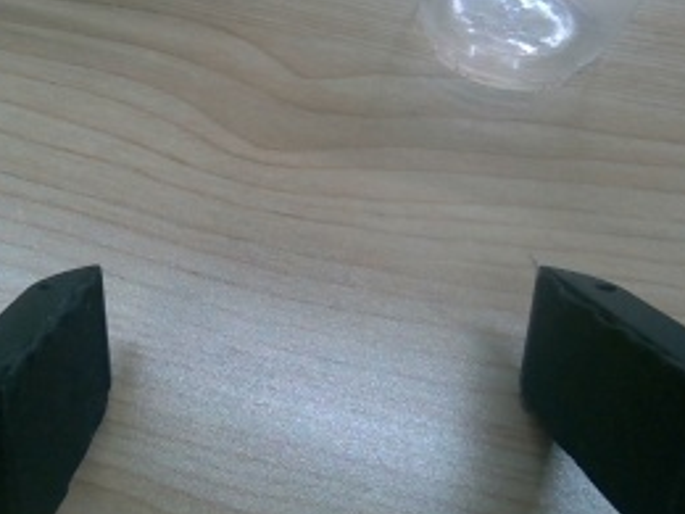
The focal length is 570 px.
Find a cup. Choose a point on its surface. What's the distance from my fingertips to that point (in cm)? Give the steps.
Where the fingertips would meet: pixel (313, 301), depth ~ 11.2 cm
Cup: pixel (522, 11), depth ~ 15.2 cm
Forward = object depth - fingertip depth = 15.2 - 11.2 = 4.0 cm
Right of the fingertips ~ 5.9 cm
Down from the fingertips ~ -7.5 cm
Distance = sqrt(forward**2 + right**2 + down**2) = sqrt(4.0**2 + 5.9**2 + (-7.5)**2) = 10.3 cm
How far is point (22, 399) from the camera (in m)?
0.064
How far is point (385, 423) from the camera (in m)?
0.101
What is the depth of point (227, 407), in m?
0.102
